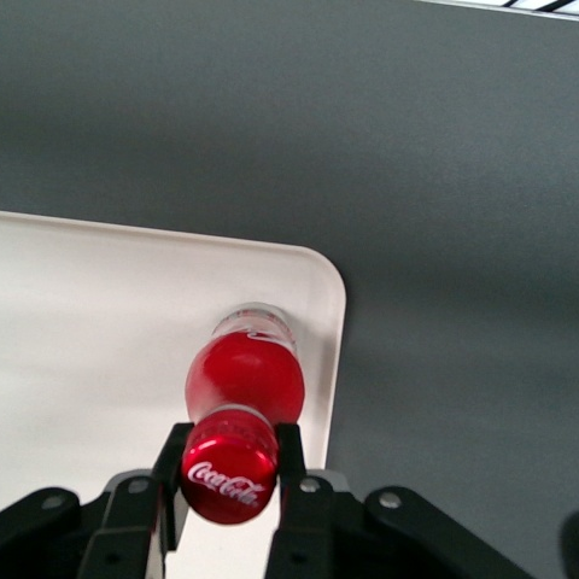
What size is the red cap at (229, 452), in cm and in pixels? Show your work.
Real span ≈ 3.0 cm
Edges: (229, 407), (229, 522)
Apparent span = 522 − 407 = 115 px
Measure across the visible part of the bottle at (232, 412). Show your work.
Real span ≈ 4.1 cm
Edges: (188, 410), (299, 417)
Apparent span = √((299 − 188)² + (417 − 410)²) = 111 px
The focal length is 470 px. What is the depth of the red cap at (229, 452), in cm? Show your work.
Distance = focal length × real span / apparent span = 470 × 3.0 / 115 = 12.3 cm
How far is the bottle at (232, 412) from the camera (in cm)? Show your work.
Distance = focal length × real span / apparent span = 470 × 4.1 / 111 = 17.4 cm
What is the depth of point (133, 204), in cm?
31.6
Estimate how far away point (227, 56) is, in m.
0.317
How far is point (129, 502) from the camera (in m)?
0.103
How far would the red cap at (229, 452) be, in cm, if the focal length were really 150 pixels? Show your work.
Distance = focal length × real span / apparent span = 150 × 3.0 / 115 = 3.9 cm
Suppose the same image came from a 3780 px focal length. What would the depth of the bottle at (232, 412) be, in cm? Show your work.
Distance = focal length × real span / apparent span = 3780 × 4.1 / 111 = 139.6 cm
